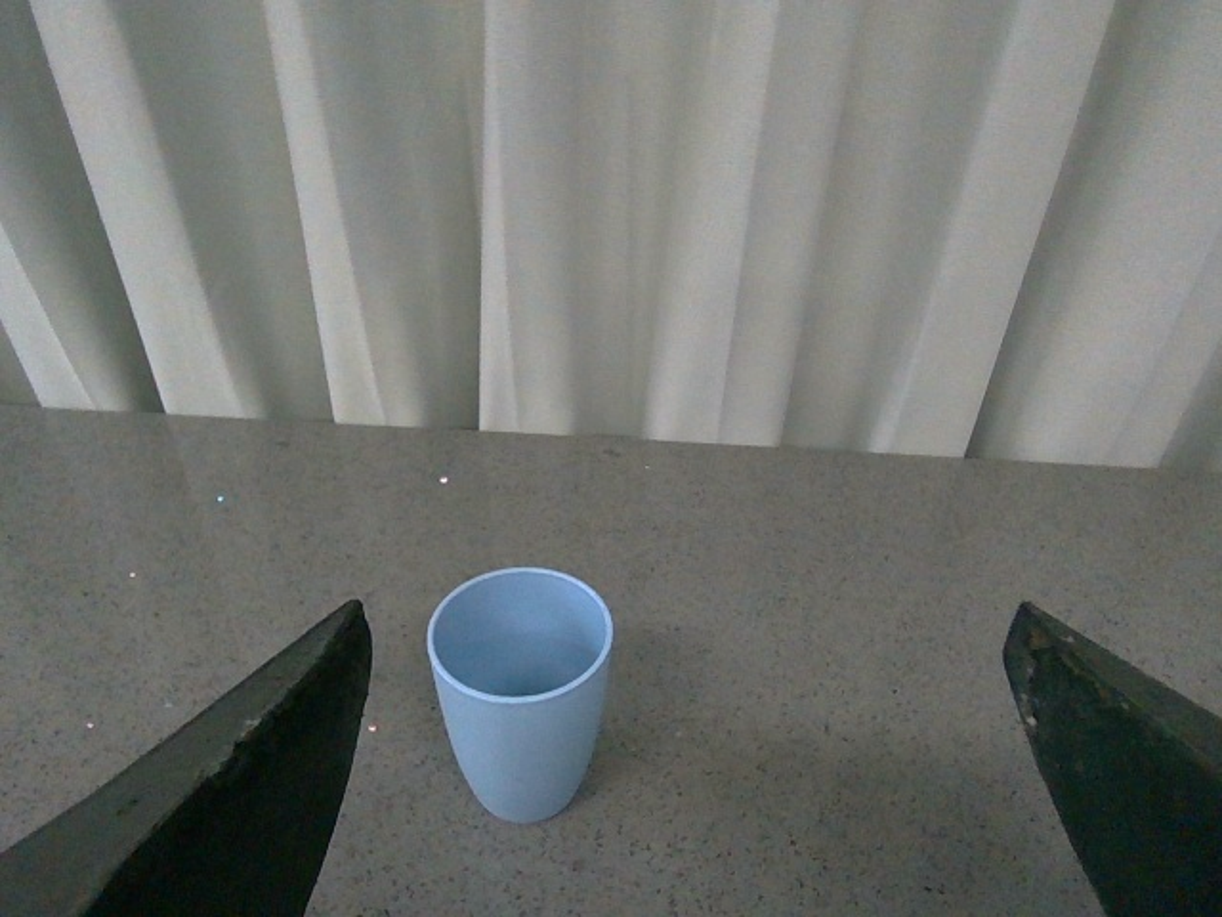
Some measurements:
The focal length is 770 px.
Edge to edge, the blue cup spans 2.7 inches.
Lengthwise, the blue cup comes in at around 4.7 inches.
